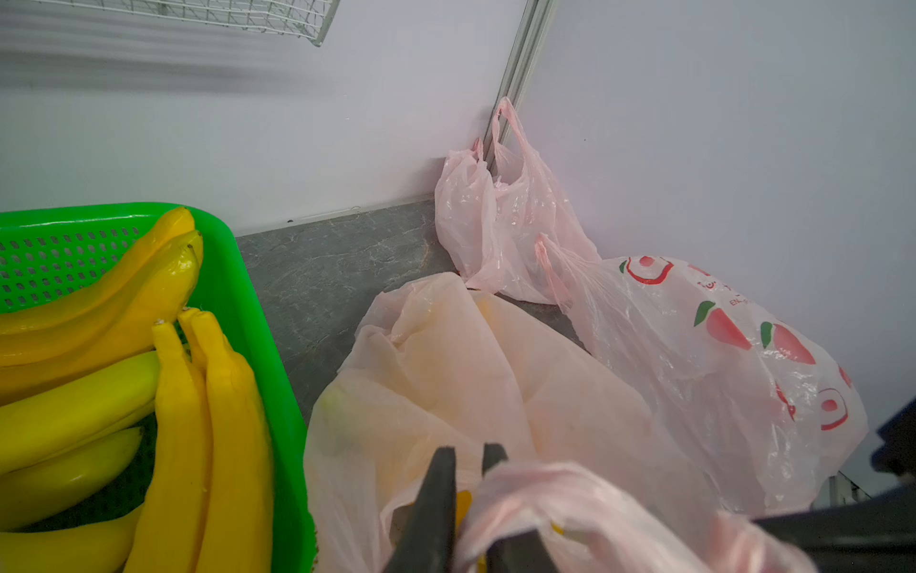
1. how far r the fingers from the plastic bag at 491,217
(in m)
0.407
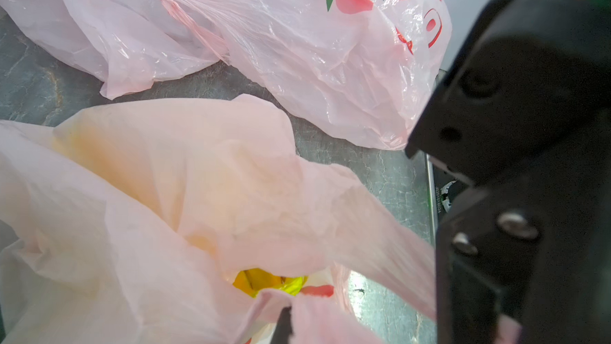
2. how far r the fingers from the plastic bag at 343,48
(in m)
0.298
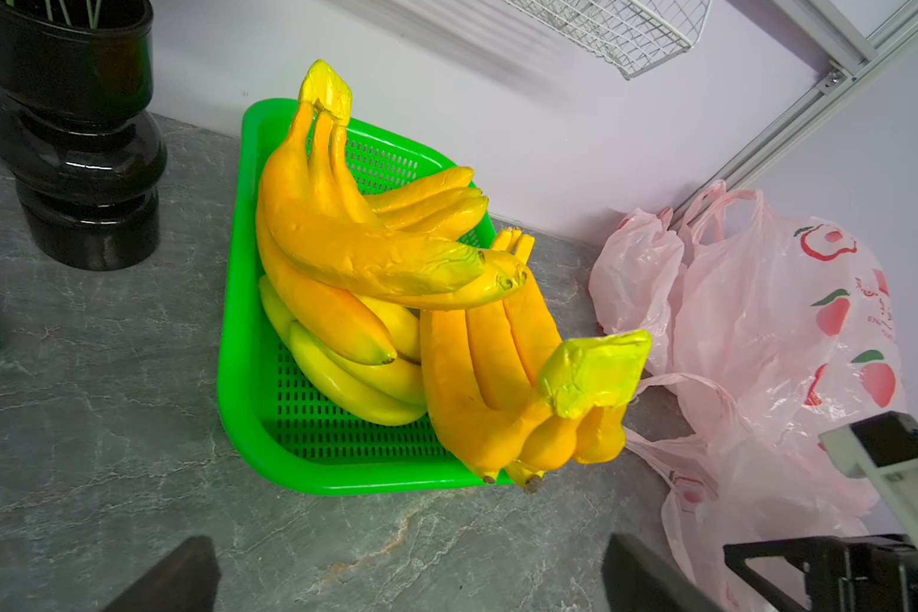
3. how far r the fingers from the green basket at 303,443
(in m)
0.247
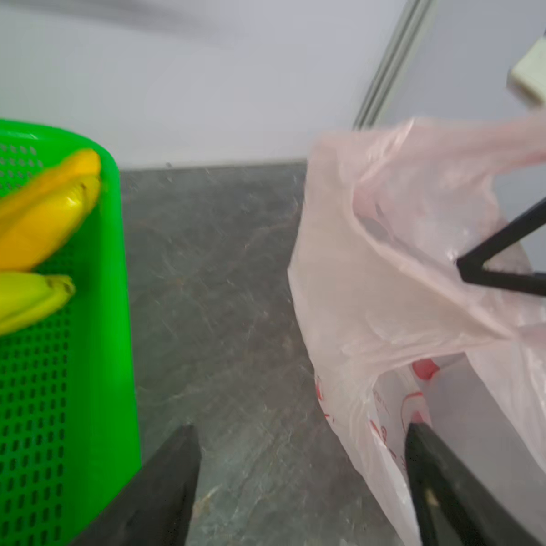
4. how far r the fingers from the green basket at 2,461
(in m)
0.245
